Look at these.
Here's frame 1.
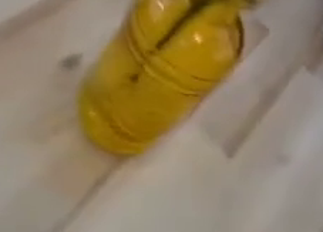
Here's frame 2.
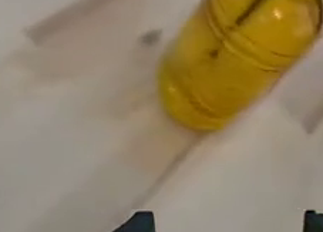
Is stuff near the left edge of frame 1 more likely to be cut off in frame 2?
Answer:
No
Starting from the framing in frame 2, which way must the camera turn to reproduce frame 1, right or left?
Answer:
Right
